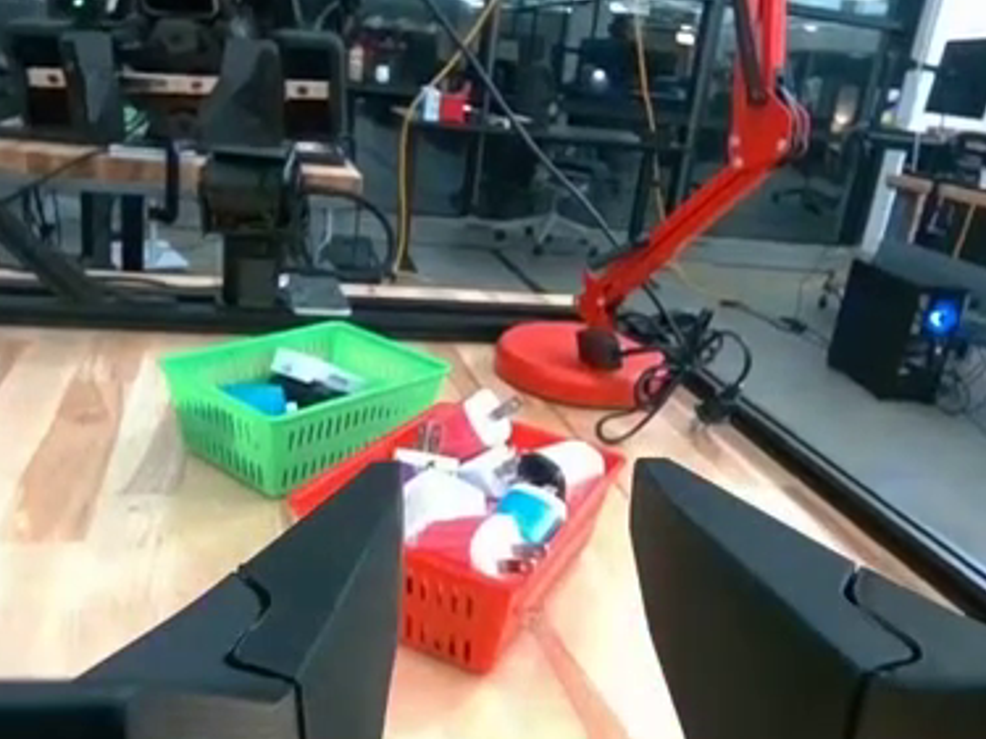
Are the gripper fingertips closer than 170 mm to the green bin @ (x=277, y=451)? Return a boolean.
false
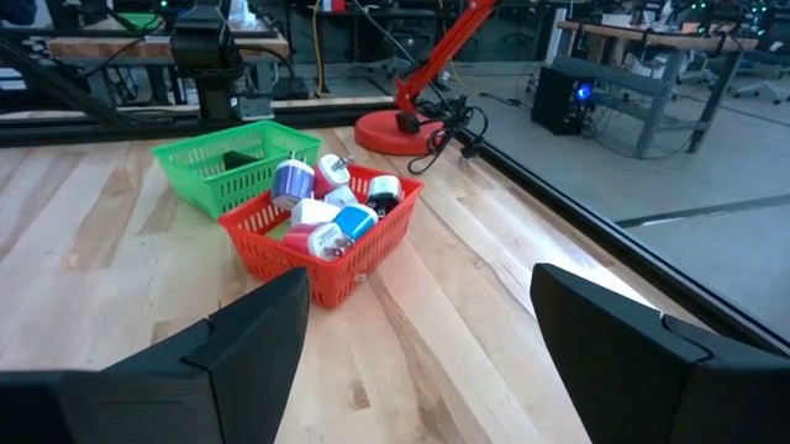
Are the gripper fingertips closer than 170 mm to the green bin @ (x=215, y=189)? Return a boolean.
false
